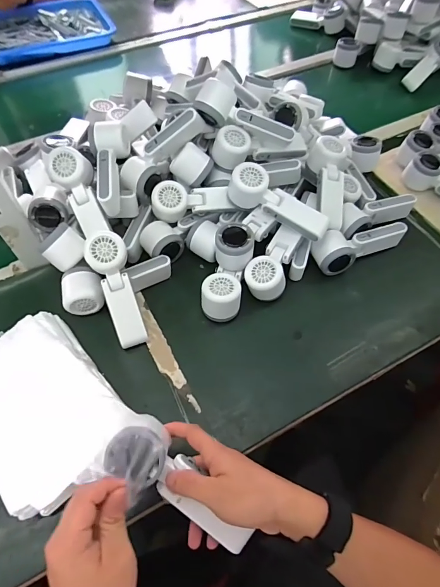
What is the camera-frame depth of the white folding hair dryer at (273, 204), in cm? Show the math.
Edges: (231, 178), (328, 222)
Real size across the view ≈ 16.7 cm
Size in pixels = √((328 − 231)² + (222 − 178)²) = 107 px
Focal length ≈ 360 px
Distance from the camera = focal length × real size ÷ size in pixels = 360 × 16.7 ÷ 107 = 56.2 cm
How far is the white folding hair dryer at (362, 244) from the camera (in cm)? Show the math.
Edges: (318, 266), (405, 223)
Real size across the view ≈ 16.2 cm
Size in pixels = √((405 − 318)² + (266 − 223)²) = 97 px
Distance from the camera = focal length × real size ÷ size in pixels = 360 × 16.2 ÷ 97 = 60.1 cm
